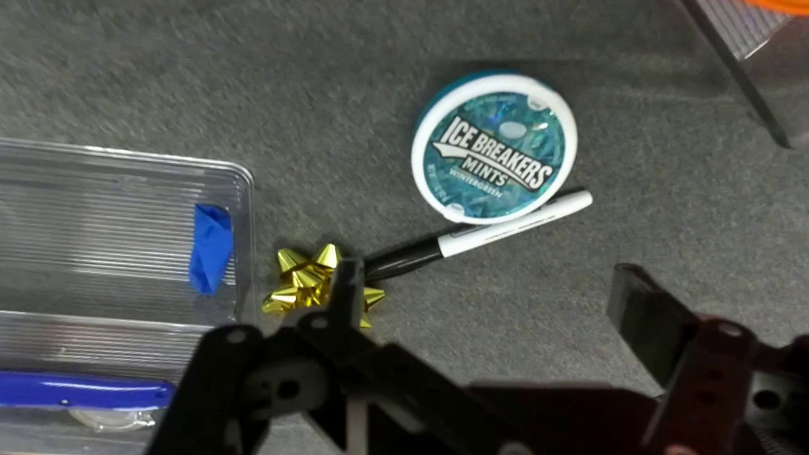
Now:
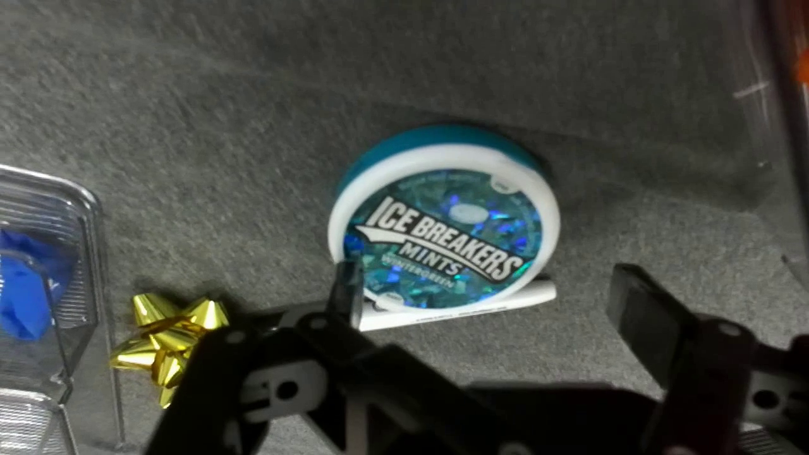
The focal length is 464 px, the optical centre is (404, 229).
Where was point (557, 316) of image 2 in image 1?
[601, 226]
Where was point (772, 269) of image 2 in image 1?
[769, 150]
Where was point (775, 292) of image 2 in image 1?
[781, 172]
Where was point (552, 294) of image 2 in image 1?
[589, 201]
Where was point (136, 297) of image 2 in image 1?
[279, 252]
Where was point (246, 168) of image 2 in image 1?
[350, 132]
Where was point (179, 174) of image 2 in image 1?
[306, 145]
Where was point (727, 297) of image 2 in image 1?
[740, 184]
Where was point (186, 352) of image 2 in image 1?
[317, 289]
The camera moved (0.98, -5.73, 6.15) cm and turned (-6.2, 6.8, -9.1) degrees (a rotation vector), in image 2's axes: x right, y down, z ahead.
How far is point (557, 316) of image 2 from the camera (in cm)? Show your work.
Match in image 1: (601, 226)
Lens distortion: small
Corrected for the turn = (601, 226) rotated by (6.2, -6.8, 9.1) degrees = (541, 203)
Parallax in y = 203 - 316 = -113 px
Pixels from centre = 203 - 229 = -26 px
Depth = (focal length · move down - pixels from centre · move ahead) / parallax = (464 · (-5.73) - (-26) · 6.15) / (-113) = (-2658.72 - (-159.9)) / (-113) = -2498.82 / (-113) = 22.1 cm
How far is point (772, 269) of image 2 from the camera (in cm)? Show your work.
Match in image 1: (769, 150)
Lens distortion: small
Corrected for the turn = (769, 150) rotated by (6.2, -6.8, 9.1) degrees = (703, 157)
Parallax in y = 157 - 269 = -112 px
Pixels from centre = 157 - 229 = -72 px
Depth = (focal length · move down - pixels from centre · move ahead) / parallax = (464 · (-5.73) - (-72) · 6.15) / (-112) = (-2658.72 - (-442.8)) / (-112) = -2215.92 / (-112) = 19.8 cm
